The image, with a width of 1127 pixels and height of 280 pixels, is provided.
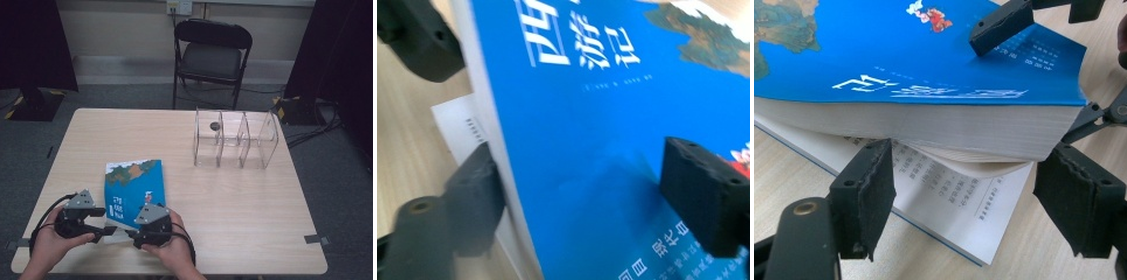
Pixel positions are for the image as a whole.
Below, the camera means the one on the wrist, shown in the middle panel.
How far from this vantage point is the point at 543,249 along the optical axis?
3.61 inches

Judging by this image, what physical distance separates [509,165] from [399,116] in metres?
0.118

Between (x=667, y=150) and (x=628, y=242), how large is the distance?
0.040 meters

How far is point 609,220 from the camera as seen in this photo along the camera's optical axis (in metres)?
0.104

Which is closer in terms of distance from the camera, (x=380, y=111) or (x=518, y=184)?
(x=518, y=184)

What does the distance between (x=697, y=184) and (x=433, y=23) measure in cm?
9.5

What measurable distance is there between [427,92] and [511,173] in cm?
12.9

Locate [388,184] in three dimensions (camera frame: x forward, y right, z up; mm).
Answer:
(131, -92, -23)

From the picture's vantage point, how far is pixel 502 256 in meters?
0.117

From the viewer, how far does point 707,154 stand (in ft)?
0.261

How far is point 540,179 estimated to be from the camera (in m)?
0.097

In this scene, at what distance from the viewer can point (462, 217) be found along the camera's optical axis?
0.216 feet

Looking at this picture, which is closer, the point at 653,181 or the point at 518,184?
the point at 518,184

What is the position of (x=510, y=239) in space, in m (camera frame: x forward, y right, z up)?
(0.116, -0.024, -0.046)

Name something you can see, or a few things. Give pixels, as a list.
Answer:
- book (596, 145)

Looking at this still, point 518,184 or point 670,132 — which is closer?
point 518,184

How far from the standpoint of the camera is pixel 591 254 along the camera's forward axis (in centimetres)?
9.6

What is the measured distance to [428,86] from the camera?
17.8 centimetres
